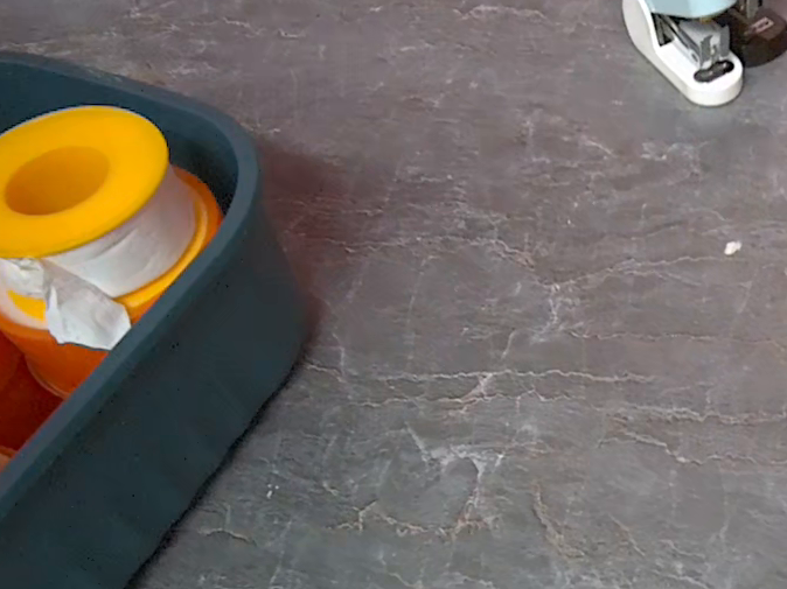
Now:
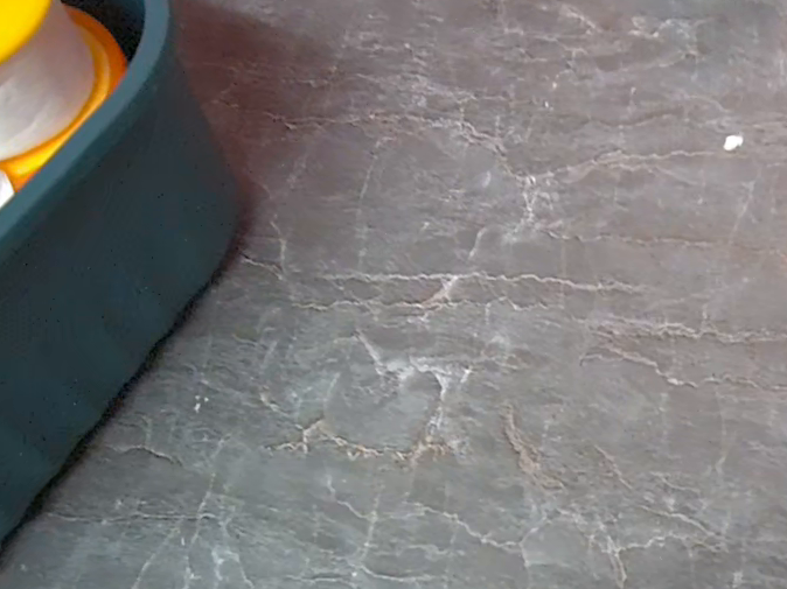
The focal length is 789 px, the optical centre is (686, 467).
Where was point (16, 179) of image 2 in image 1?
[133, 310]
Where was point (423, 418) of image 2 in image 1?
[462, 498]
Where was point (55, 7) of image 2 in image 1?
[169, 172]
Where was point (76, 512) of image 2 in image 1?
[166, 587]
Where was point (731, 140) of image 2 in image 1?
[731, 246]
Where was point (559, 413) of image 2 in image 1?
[581, 490]
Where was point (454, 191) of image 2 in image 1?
[489, 300]
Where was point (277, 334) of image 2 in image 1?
[337, 428]
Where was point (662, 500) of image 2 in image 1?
[672, 565]
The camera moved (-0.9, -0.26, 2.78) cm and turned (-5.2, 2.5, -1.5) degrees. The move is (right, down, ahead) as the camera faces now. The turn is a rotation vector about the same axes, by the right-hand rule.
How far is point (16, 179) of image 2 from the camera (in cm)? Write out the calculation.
Same point in image 1: (133, 310)
Lens distortion: small, but non-square pixels can throw off triangulation
Depth by eye: about 18.7 cm
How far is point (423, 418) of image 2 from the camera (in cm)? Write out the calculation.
Same point in image 1: (462, 498)
Lens distortion: small
With the camera's turn undone = (462, 498) rotated by (5.2, -2.5, 1.5) degrees = (424, 420)
Disparity in y = 420 - 418 = 2 px, too small to triangulate
Depth by eye: about 22.3 cm
